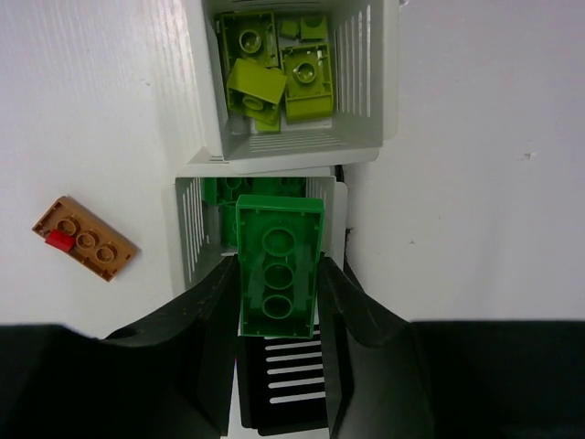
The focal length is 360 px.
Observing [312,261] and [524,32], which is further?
[524,32]

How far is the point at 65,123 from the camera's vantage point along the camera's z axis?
24.0 cm

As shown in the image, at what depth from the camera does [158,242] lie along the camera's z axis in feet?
0.91

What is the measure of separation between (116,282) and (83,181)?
8.3 centimetres

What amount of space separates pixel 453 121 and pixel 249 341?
0.708ft

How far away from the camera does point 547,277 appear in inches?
13.10

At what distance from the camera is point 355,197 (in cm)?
28.0

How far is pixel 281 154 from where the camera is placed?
16.5 cm

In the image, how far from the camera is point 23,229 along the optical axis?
0.851 feet

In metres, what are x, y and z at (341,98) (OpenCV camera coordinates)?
(0.029, -0.078, 0.228)

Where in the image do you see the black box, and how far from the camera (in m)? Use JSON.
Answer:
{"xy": [284, 398], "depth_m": 0.234}

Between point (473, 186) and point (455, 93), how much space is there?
0.249ft

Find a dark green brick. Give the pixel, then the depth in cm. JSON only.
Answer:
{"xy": [279, 248], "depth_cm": 13.5}

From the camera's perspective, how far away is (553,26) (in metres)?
0.26

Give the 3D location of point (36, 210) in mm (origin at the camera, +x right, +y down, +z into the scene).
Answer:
(-188, -7, 256)

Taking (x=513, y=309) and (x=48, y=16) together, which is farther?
(x=513, y=309)

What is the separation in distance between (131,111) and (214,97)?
12.3 cm

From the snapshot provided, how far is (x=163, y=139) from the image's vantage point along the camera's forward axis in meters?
0.25

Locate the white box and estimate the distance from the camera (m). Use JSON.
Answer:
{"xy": [187, 233], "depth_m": 0.185}

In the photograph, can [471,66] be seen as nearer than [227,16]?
No
